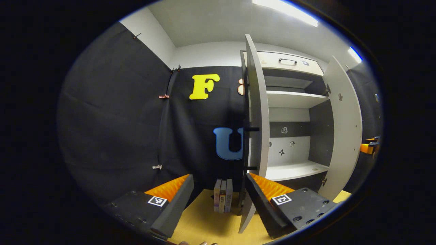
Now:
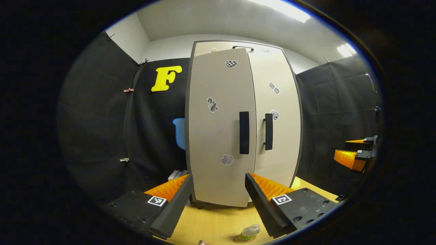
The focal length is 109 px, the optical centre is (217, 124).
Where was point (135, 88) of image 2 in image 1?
[171, 95]
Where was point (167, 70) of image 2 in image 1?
[205, 78]
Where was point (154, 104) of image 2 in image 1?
[193, 113]
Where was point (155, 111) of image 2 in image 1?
[194, 119]
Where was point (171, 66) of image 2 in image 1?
[208, 74]
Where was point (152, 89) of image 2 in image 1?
[190, 97]
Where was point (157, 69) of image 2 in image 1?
[193, 76]
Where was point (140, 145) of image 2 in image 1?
[175, 156]
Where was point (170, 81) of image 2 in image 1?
[209, 90]
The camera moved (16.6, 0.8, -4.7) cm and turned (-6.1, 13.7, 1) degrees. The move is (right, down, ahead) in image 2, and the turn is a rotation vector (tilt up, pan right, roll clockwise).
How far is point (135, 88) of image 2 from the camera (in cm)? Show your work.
Same point in image 1: (171, 95)
Lens distortion: too large to triangulate
Estimated depth ≈ 84.0 cm
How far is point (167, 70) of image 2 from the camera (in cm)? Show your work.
Same point in image 1: (205, 78)
Lens distortion: too large to triangulate
Estimated depth ≈ 95.0 cm
